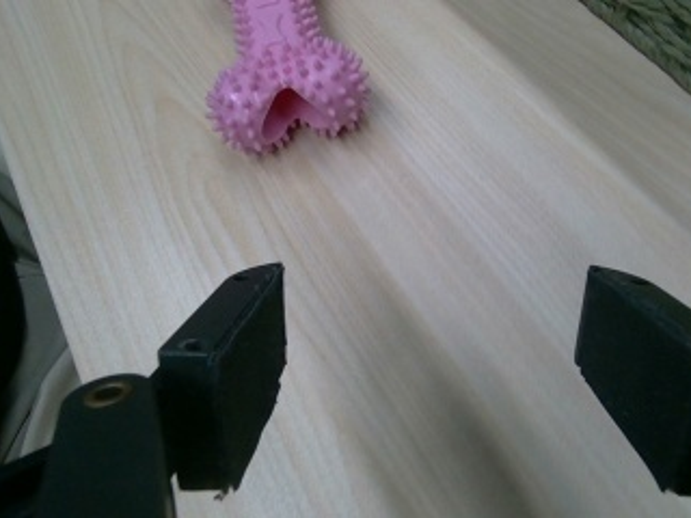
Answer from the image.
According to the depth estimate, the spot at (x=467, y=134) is 172 mm from the camera.
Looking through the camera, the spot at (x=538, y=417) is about 131 mm away.
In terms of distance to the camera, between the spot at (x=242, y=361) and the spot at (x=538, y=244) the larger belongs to the spot at (x=538, y=244).
